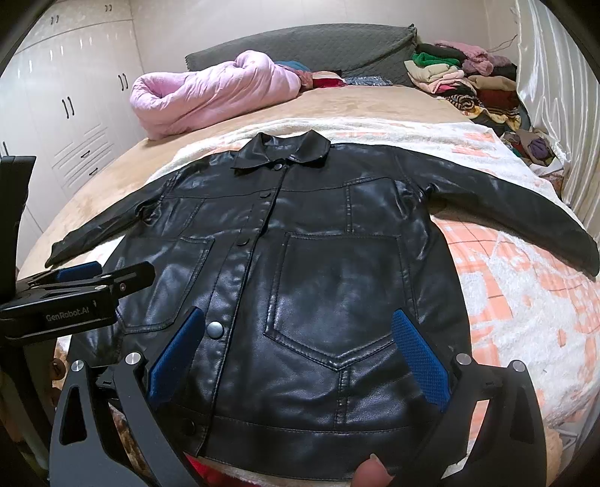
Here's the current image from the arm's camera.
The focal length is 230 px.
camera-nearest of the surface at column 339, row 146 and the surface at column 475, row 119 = surface at column 339, row 146
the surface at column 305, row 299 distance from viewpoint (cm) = 20.1
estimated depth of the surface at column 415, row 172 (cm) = 29.9
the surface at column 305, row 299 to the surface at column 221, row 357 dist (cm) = 9.2
